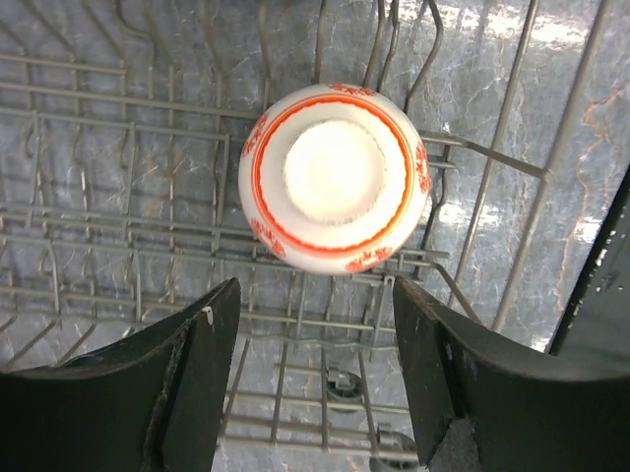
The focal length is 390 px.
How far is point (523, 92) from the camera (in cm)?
23.5
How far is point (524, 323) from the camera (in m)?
0.294
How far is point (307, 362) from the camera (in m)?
0.309
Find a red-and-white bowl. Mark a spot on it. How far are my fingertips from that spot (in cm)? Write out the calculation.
Where the fingertips would meet: pixel (316, 285), depth: about 14.9 cm
Red-and-white bowl: pixel (333, 169), depth: about 17.6 cm
Forward = object depth - fingertip depth = 17.6 - 14.9 = 2.7 cm
Right of the fingertips: about 0.7 cm
Down from the fingertips: about -5.0 cm
Total distance = sqrt(forward^2 + right^2 + down^2) = sqrt(2.7^2 + 0.7^2 + (-5.0)^2) = 5.7 cm
